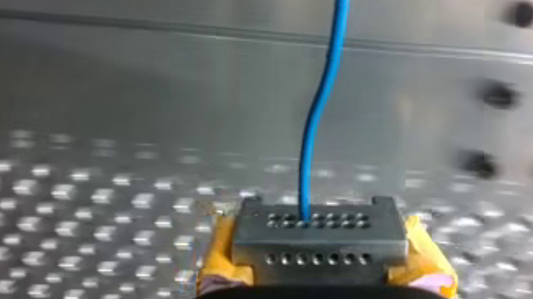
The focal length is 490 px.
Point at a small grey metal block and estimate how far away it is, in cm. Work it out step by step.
Location: (339, 249)
Endpoints: (232, 240), (406, 240)
Apparent span = 406 − 232 = 174 px
True span ≈ 4.0 cm
Depth = focal length × true span ÷ apparent span = 490 × 4.0 ÷ 174 = 11.3 cm
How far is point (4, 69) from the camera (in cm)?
21.5
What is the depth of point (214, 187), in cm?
22.4
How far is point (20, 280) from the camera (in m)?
0.258
